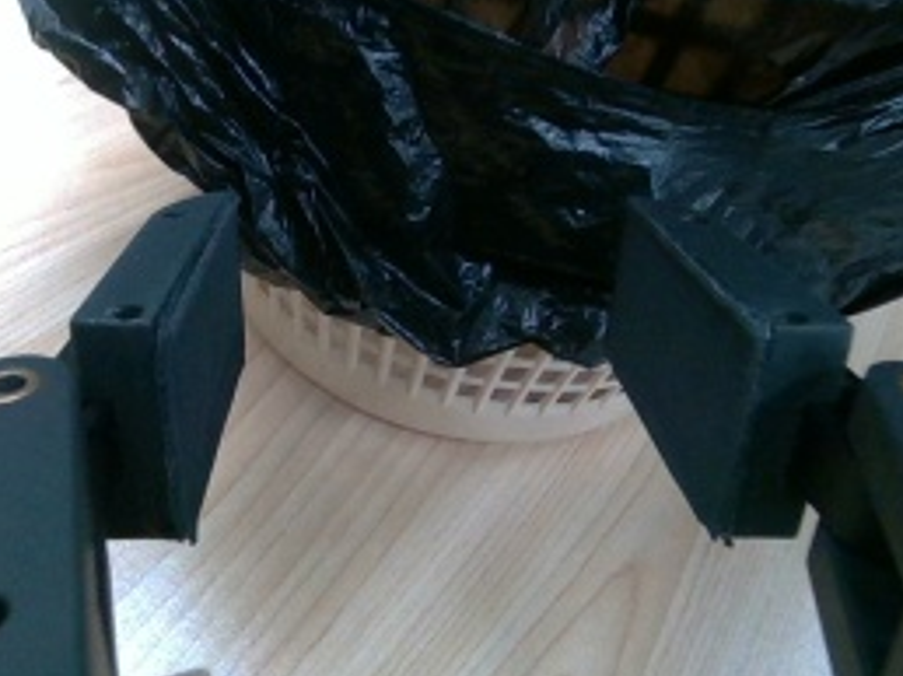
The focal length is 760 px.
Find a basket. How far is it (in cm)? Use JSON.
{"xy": [523, 397], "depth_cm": 21.2}
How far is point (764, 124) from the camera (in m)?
0.118
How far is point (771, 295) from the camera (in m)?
0.082
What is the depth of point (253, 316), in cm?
24.7
